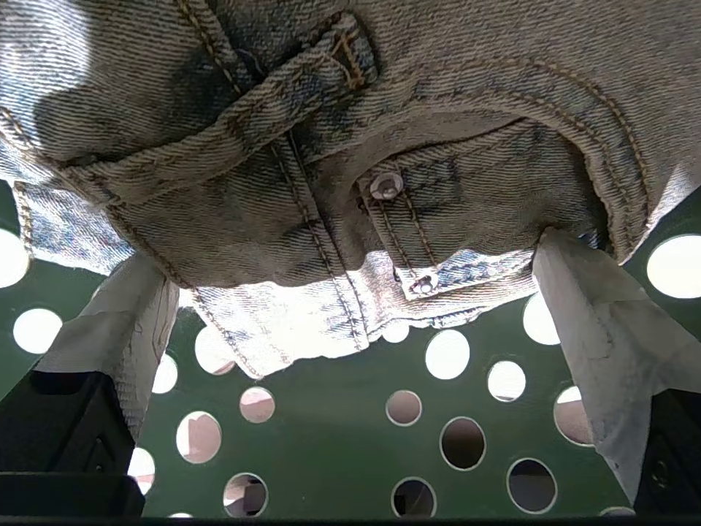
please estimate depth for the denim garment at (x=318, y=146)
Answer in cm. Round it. Approx. 10cm
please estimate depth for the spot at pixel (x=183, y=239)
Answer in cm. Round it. Approx. 11cm
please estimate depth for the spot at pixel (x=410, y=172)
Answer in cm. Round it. Approx. 11cm
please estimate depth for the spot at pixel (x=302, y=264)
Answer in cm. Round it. Approx. 12cm
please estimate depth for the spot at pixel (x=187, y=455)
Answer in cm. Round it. Approx. 16cm
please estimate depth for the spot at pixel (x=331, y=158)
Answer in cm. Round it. Approx. 10cm
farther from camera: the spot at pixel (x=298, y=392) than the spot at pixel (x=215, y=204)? Yes
